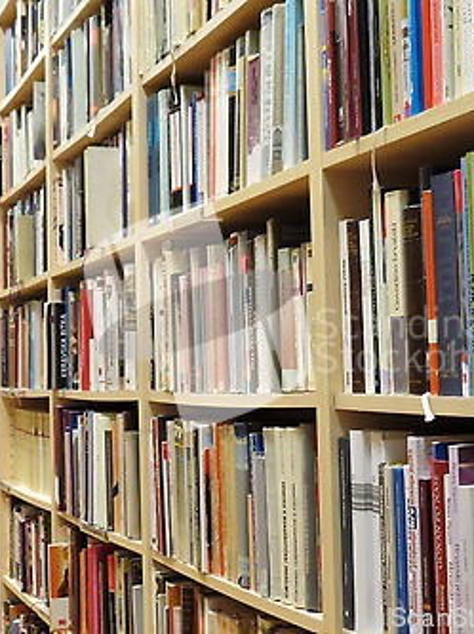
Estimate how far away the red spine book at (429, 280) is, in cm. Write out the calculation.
Opposite edges: (426, 189), (433, 395)
Real span: about 25.4 cm
Span in pixels = sqrt((433 - 426)^2 + (395 - 189)^2) = 206 px
Focal length: about 1060 px
Distance = focal length * real span / span in pixels = 1060 * 25.4 / 206 = 130.7 cm
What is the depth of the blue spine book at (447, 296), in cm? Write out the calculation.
Opposite edges: (443, 172), (452, 395)
Real span: about 26.8 cm
Span in pixels = sqrt((452 - 443)^2 + (395 - 172)^2) = 223 px
Distance = focal length * real span / span in pixels = 1060 * 26.8 / 223 = 127.4 cm
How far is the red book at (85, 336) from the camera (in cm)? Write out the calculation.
Opposite edges: (85, 282), (84, 390)
Real span: about 28.2 cm
Span in pixels = sqrt((85 - 84)^2 + (390 - 282)^2) = 108 px
Distance = focal length * real span / span in pixels = 1060 * 28.2 / 108 = 276.8 cm
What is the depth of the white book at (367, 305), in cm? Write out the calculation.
Opposite edges: (365, 218), (371, 393)
Real span: about 24.0 cm
Span in pixels = sqrt((371 - 365)^2 + (393 - 218)^2) = 175 px
Distance = focal length * real span / span in pixels = 1060 * 24.0 / 175 = 145.4 cm
